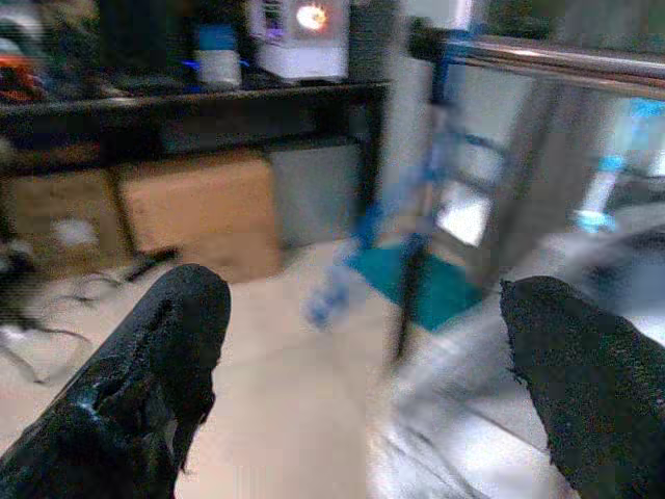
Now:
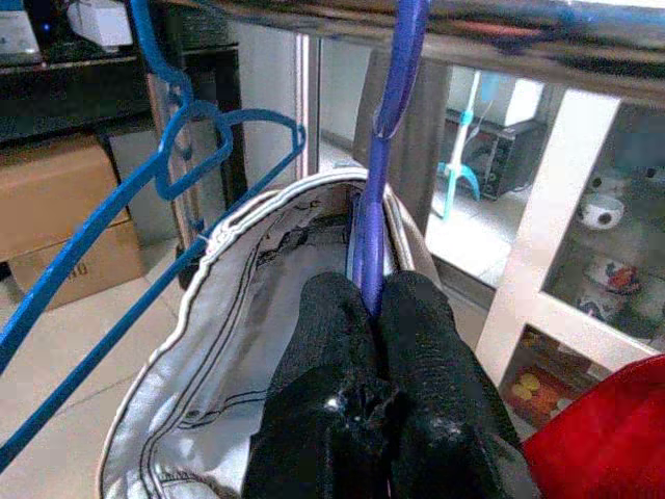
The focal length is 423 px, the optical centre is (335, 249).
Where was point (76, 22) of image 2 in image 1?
[265, 59]
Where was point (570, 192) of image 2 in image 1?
out of view
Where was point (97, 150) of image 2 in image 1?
[261, 162]
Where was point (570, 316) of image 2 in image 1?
out of view
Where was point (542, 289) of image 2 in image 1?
out of view
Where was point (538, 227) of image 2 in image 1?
out of view
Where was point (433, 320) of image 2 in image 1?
on the gripper
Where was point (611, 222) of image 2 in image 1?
out of view
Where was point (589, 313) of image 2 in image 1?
out of view
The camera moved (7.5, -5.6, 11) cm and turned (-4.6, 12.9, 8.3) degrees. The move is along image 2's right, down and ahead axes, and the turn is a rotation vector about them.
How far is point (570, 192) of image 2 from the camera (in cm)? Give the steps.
Match in image 1: out of view, so can't triangulate
Depth ≈ 55.3 cm
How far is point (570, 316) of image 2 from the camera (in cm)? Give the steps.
Match in image 1: out of view, so can't triangulate
Depth ≈ 63.8 cm
